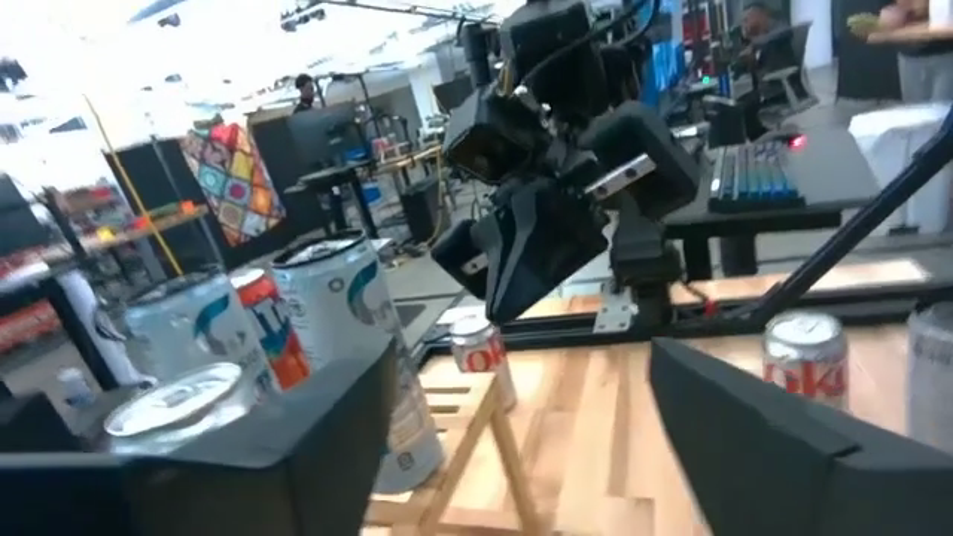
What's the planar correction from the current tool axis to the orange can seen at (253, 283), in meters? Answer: Aligning the claw with the orange can seen at (253, 283) in the gripper's own frame takes 0.195 m to the left and 0.086 m down.
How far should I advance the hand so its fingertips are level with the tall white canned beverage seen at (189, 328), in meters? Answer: Still 0.140 m.
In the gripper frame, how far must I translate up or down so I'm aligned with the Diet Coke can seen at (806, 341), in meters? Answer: For the arm to point straight at the Diet Coke can seen at (806, 341), its up/down shift in gripper coordinates is 0.136 m down.
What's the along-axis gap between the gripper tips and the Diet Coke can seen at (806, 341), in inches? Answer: Something like 10.3 in.
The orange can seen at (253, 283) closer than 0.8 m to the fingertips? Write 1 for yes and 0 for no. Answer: 1
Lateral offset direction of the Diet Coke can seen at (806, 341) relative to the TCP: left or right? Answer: From what I can see, right.
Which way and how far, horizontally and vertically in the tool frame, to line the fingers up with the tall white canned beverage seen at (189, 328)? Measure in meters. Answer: It's 0.171 m to the left and 0.063 m down.
